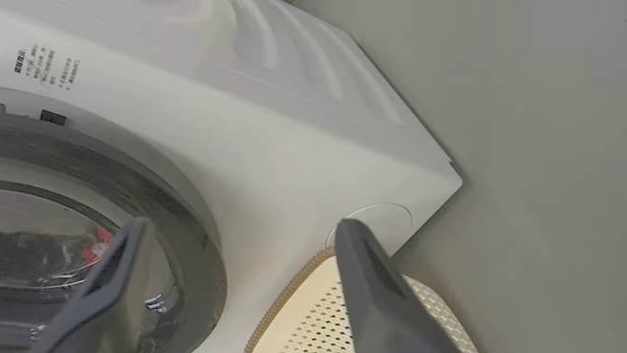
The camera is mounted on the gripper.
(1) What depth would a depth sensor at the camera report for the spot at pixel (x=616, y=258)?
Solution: roughly 43.8 cm
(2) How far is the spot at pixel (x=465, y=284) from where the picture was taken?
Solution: roughly 54.7 cm
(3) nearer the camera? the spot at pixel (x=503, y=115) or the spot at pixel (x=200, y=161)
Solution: the spot at pixel (x=200, y=161)
